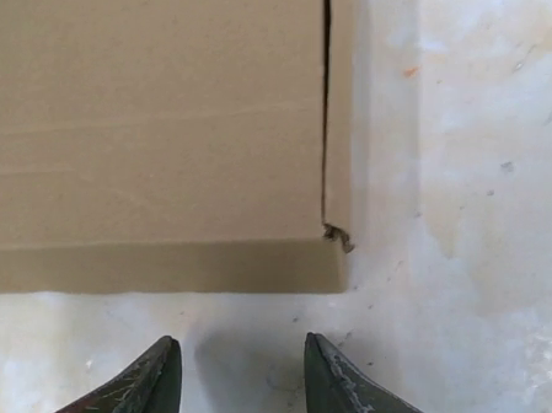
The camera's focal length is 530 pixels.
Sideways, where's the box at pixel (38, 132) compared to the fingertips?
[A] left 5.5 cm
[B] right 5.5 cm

A

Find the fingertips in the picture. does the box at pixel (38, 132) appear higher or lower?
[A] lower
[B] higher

B

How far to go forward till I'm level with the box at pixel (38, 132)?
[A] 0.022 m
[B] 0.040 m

B

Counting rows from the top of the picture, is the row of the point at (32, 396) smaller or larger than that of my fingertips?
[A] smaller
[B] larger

B

